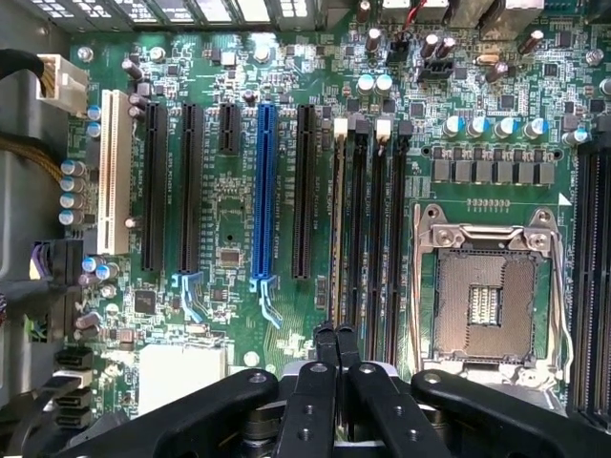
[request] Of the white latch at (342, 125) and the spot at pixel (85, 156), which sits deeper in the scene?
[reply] The spot at pixel (85, 156)
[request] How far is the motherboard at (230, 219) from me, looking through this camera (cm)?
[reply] Approximately 20.6 cm
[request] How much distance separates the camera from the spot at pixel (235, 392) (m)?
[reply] Approximately 0.095 m
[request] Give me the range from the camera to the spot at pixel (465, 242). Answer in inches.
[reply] Approximately 7.6 in
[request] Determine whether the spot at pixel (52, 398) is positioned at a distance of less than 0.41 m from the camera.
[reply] Yes
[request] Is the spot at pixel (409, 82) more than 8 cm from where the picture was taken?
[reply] Yes
